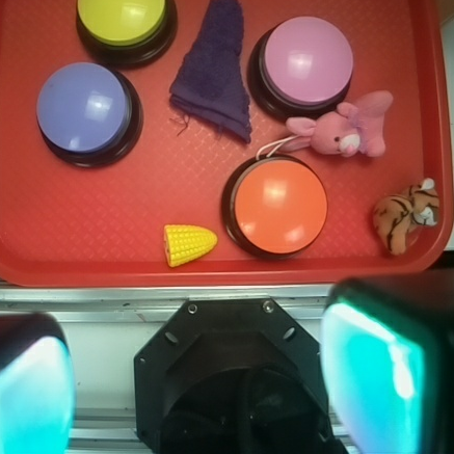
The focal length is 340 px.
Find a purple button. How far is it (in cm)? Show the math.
Location: (83, 110)
Edges: (83, 62), (83, 152)
Apparent size = 152 - 62 = 90 px
Actual size: about 7.0 cm
Depth = focal length * actual size / apparent size = 340 * 7.0 / 90 = 26.4 cm
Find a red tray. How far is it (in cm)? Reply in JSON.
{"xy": [53, 222], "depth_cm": 29.0}
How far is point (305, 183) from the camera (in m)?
0.255
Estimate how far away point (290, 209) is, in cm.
25.3
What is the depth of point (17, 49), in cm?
29.7
